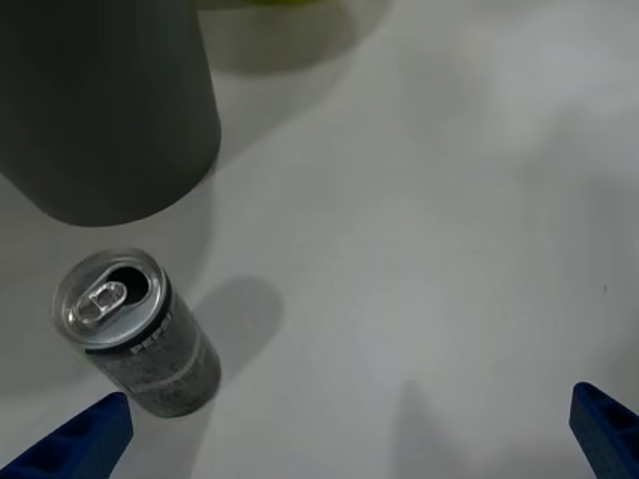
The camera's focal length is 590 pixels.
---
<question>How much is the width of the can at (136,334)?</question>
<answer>0.050 m</answer>
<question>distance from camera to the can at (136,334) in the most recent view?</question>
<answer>0.260 m</answer>
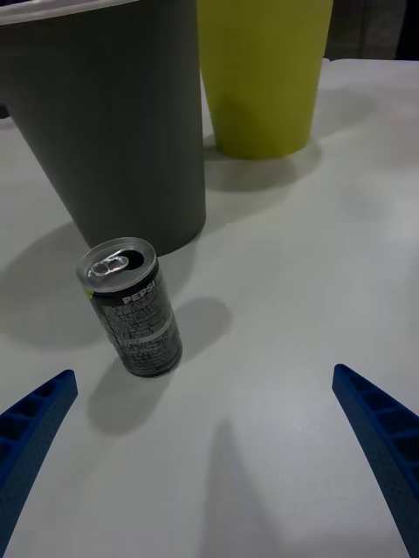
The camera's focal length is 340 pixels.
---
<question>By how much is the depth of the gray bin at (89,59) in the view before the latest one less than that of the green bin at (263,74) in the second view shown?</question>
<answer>0.136 m</answer>
